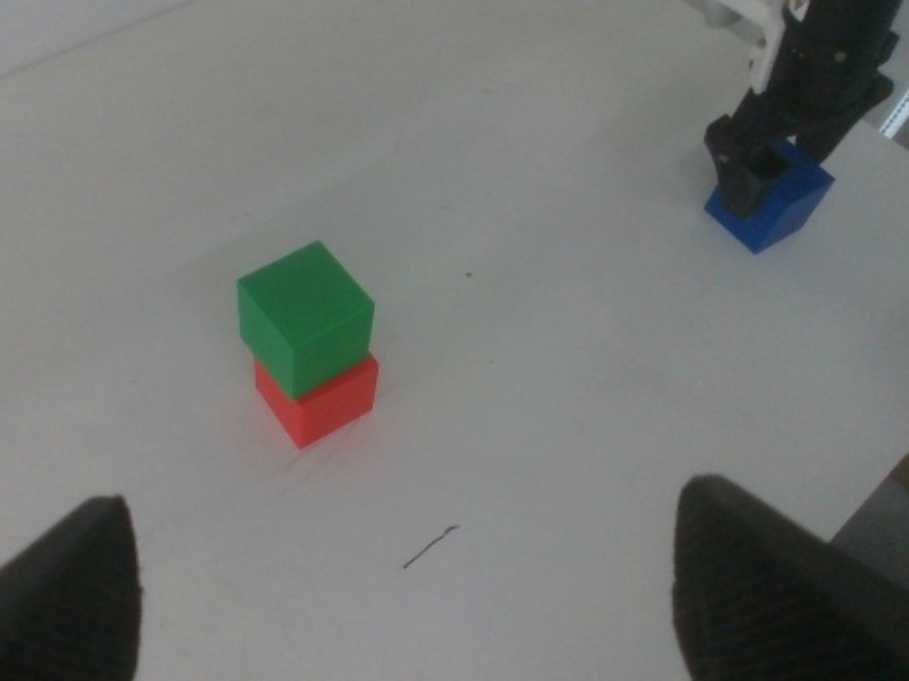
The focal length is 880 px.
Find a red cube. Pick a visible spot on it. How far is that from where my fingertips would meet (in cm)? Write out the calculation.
Where the fingertips would meet: pixel (413, 560), depth ≈ 11.9 cm
Red cube: pixel (338, 400), depth ≈ 49.0 cm
Forward = object depth - fingertip depth = 49.0 - 11.9 = 37.1 cm
Right of the fingertips ≈ -2.9 cm
Down from the fingertips ≈ 0.8 cm
Distance = √(forward² + right² + down²) = √(37.1² + (-2.9)² + 0.8²) = 37.2 cm
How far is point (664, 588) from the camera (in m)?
0.473
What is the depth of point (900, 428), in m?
0.544
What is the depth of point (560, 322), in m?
0.581
